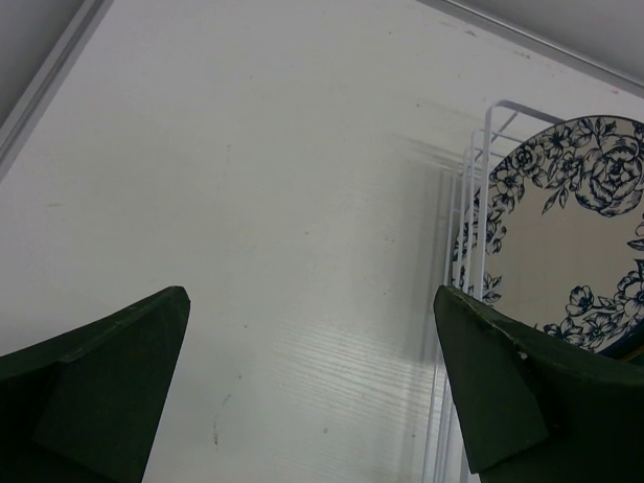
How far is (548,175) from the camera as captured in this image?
357mm

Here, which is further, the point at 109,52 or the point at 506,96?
the point at 506,96

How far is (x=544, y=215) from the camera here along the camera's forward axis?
0.350m

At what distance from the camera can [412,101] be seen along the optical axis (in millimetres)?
496

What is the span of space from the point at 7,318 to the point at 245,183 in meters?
0.238

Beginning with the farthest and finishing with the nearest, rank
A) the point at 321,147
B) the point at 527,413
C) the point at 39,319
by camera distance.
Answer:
the point at 321,147, the point at 39,319, the point at 527,413

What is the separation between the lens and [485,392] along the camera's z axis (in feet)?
0.335

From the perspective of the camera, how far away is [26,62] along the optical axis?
0.428 meters

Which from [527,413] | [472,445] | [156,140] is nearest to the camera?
[527,413]

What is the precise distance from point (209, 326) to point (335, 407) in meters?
0.137

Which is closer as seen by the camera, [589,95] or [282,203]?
[282,203]

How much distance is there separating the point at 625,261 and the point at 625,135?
9.7cm

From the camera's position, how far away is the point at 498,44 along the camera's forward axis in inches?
21.84

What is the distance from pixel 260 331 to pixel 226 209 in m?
0.125

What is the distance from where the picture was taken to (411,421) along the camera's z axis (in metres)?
0.381

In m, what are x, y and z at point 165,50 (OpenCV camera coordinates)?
(-0.171, -0.208, 0.448)

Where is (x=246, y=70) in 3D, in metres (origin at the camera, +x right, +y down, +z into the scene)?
(-0.085, -0.192, 0.461)

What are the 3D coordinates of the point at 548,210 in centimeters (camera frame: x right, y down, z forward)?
(19.4, -2.6, 34.8)

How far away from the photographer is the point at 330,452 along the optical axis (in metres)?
0.360

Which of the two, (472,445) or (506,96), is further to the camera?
(506,96)

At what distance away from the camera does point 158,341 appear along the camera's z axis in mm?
123

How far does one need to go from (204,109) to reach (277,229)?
0.153m

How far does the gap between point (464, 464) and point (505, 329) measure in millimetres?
355
